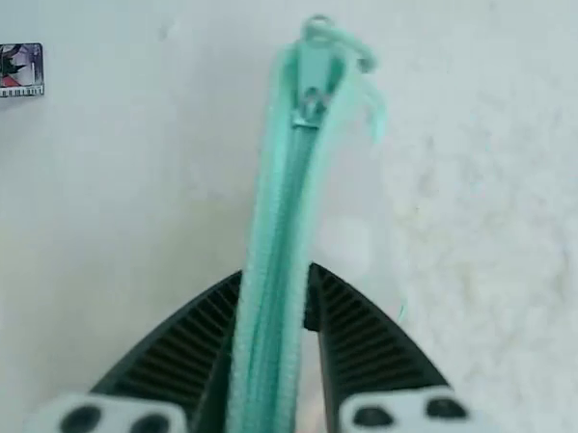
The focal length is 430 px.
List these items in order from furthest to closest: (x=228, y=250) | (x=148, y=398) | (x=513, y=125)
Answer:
(x=228, y=250)
(x=513, y=125)
(x=148, y=398)

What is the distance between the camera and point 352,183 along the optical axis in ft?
1.011

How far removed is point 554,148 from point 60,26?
426 millimetres

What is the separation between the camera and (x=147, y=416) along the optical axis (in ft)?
0.241

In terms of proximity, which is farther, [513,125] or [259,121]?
[259,121]

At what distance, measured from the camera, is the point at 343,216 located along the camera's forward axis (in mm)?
308

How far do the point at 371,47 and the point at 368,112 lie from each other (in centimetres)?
4.8

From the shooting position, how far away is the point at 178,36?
0.366 m

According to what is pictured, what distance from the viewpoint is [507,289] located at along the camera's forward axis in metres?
0.271

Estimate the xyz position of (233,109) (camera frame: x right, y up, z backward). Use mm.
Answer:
(-44, 85, -344)

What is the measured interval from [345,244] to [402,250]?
39 mm

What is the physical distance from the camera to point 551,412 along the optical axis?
25.8 cm

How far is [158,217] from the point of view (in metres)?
0.358

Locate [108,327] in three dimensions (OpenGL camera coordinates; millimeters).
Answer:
(-150, -92, -365)

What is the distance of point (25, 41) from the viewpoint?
42.2 cm

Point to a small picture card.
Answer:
(10, 67)

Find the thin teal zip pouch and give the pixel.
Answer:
[286,155]

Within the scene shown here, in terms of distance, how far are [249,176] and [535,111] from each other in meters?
0.199
